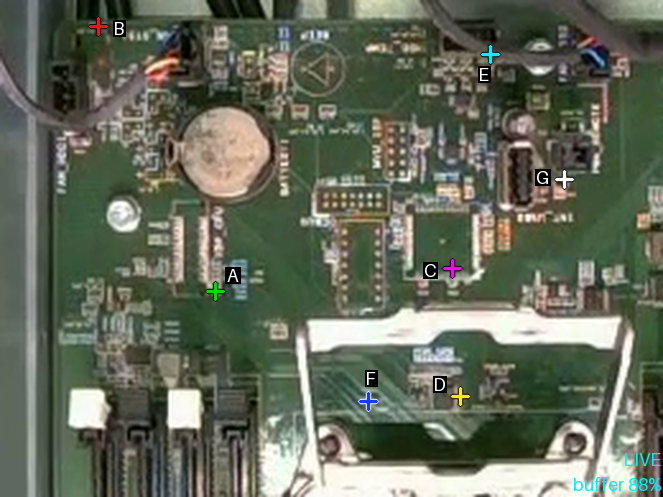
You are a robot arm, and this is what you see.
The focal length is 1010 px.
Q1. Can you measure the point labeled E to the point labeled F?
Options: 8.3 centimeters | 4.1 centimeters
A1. 8.3 centimeters

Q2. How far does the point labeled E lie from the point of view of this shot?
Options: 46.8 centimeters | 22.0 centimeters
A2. 22.0 centimeters

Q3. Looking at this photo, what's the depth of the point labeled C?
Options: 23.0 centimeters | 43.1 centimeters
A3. 23.0 centimeters

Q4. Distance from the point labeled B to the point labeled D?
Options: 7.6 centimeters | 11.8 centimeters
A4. 11.8 centimeters

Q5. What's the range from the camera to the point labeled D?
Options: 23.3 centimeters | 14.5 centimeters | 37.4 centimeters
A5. 23.3 centimeters

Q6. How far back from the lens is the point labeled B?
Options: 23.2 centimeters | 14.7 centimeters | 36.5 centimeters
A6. 23.2 centimeters

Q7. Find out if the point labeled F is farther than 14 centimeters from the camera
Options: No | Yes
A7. Yes

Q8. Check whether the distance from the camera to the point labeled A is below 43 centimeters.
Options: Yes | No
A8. Yes

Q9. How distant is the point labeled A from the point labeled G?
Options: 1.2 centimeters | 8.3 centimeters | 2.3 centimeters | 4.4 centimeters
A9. 8.3 centimeters

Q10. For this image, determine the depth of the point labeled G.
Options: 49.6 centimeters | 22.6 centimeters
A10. 22.6 centimeters

